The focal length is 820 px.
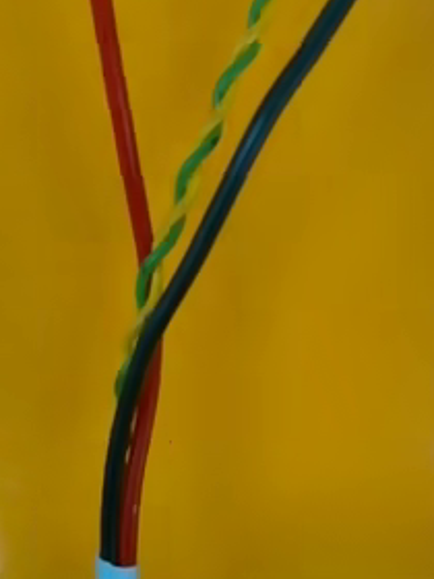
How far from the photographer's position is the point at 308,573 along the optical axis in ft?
0.366

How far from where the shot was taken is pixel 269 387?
101 millimetres

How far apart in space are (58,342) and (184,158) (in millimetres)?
26

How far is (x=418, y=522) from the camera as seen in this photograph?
0.362 feet

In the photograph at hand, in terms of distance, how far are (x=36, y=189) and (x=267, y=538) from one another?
0.181 feet

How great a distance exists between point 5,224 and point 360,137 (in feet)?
0.131

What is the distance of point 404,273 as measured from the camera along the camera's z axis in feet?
0.318

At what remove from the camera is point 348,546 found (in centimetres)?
11.1

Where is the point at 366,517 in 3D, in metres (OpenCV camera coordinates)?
(0.019, 0.030, 0.109)

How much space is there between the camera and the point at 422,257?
0.097 metres

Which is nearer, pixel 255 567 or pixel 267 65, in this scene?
pixel 267 65

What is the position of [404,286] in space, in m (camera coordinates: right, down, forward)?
(0.021, 0.000, 0.098)

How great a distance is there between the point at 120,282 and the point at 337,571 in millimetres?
51

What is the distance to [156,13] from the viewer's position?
8.4cm

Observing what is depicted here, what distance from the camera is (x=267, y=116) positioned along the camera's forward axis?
0.086m

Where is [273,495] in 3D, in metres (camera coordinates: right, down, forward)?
(0.007, 0.027, 0.106)

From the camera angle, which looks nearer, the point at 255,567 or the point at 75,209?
the point at 75,209

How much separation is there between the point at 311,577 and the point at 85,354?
45 millimetres

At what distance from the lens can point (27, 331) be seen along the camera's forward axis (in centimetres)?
9.5

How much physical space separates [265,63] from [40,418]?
4.9 centimetres
